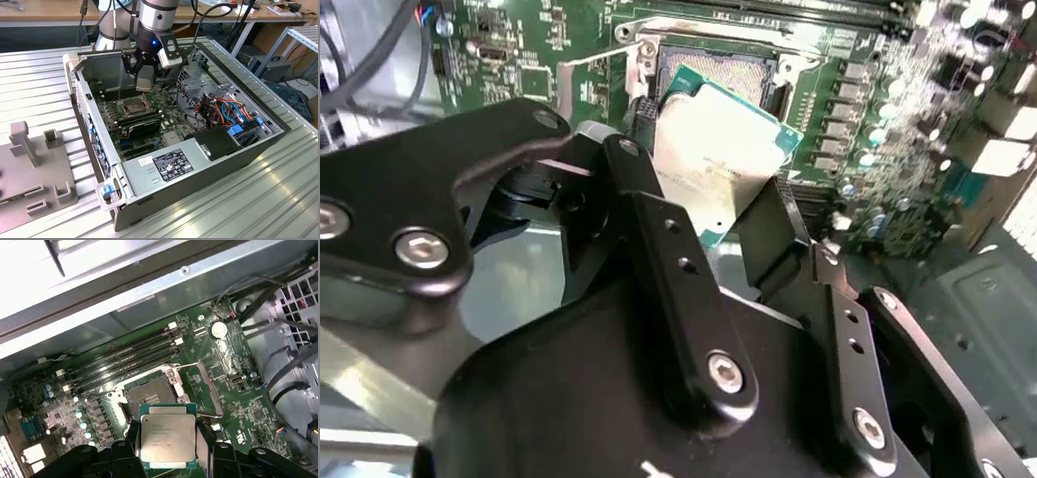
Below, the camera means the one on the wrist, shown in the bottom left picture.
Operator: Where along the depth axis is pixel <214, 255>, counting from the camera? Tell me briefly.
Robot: Looking through the camera, pixel <214, 255> is about 10.2 cm away.
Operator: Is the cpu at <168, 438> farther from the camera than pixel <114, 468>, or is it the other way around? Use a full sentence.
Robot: Between pixel <114, 468> and the cpu at <168, 438>, the one that lies farther from the camera is the cpu at <168, 438>.
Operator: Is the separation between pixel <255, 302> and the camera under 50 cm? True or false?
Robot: true
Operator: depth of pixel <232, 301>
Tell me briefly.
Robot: The z-distance from the camera to pixel <232, 301> is 26.6 cm.
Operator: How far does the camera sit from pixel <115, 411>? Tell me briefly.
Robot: Pixel <115, 411> is at a depth of 25.5 cm.
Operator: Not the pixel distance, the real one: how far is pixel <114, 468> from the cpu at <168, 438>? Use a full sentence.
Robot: Going straight from pixel <114, 468> to the cpu at <168, 438> covers 7.0 cm.
